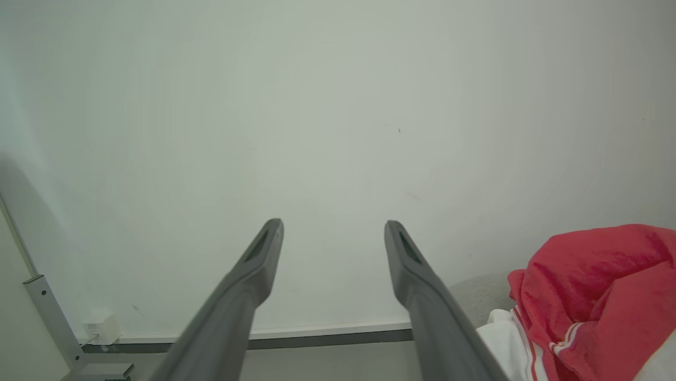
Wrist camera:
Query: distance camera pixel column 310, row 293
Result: 73.7 cm, roughly.
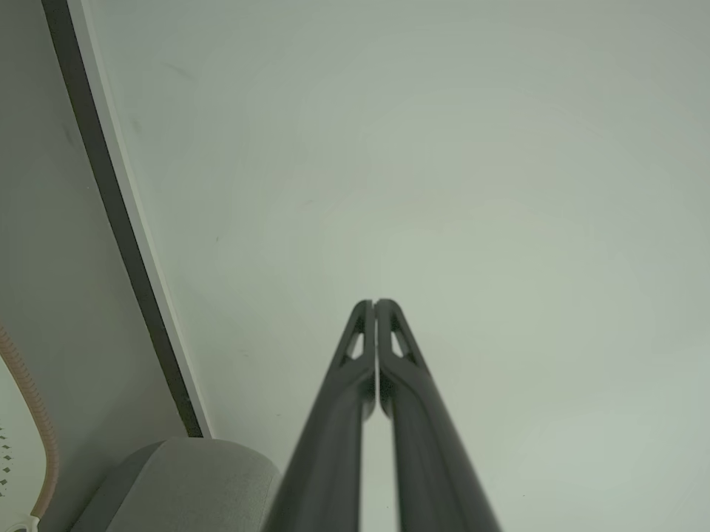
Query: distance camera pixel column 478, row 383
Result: 79.9 cm, roughly.
